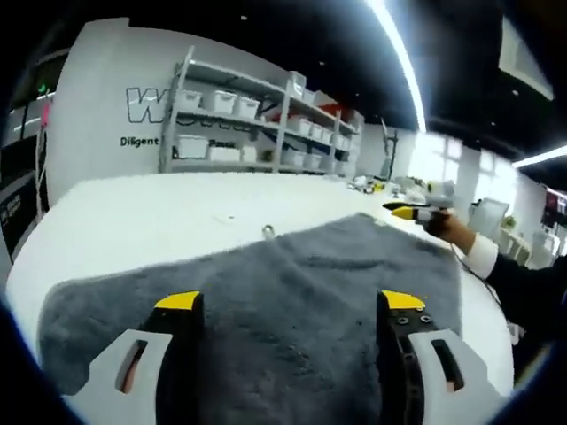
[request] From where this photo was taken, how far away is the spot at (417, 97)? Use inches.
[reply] about 96.2 in
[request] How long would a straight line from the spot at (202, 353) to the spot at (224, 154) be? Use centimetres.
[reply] about 245.0 cm
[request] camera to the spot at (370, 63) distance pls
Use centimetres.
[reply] about 227.7 cm
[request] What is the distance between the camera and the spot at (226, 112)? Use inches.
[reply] about 71.8 in
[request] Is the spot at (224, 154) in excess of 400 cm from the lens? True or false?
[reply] false
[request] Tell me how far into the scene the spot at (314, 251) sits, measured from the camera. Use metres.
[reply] about 0.294 m
